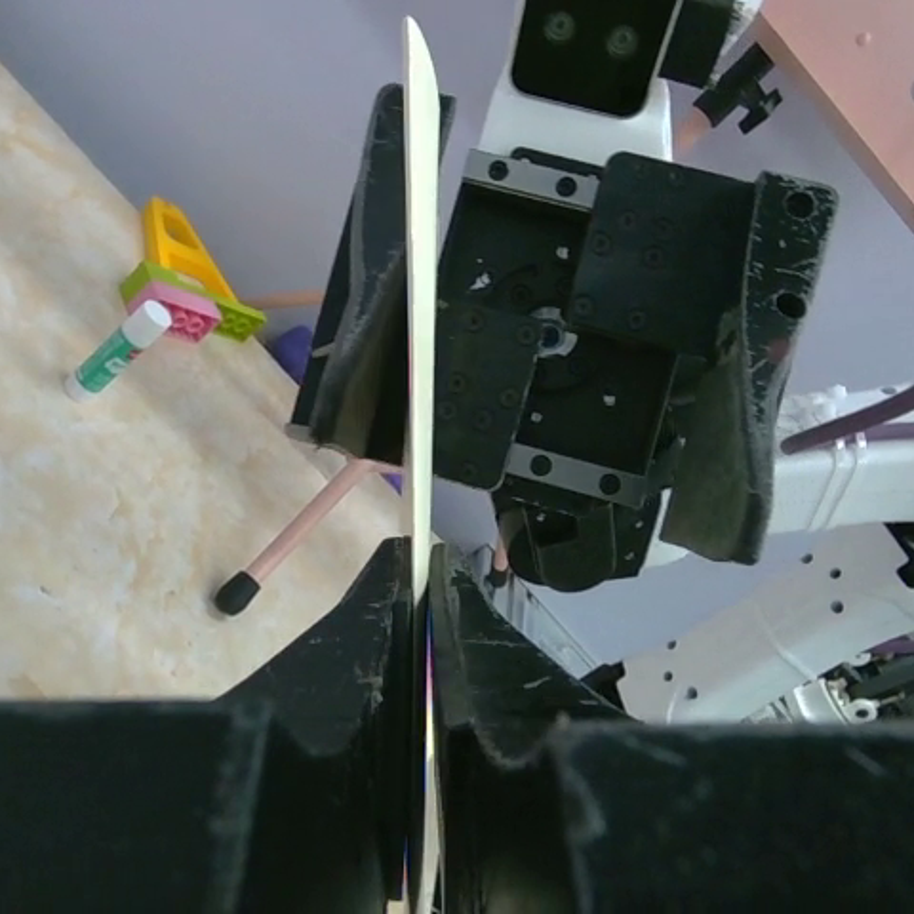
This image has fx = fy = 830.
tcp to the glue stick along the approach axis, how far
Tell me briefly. Something like 11.5 inches.
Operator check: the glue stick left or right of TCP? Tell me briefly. Confirmed: left.
